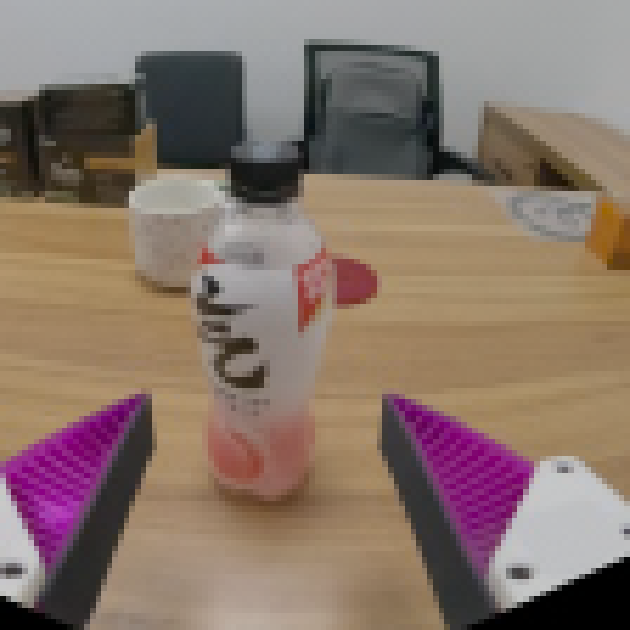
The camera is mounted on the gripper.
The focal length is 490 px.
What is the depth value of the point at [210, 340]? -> 8.5 inches
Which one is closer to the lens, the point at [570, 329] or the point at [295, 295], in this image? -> the point at [295, 295]
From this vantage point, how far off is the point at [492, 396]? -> 15.0 inches
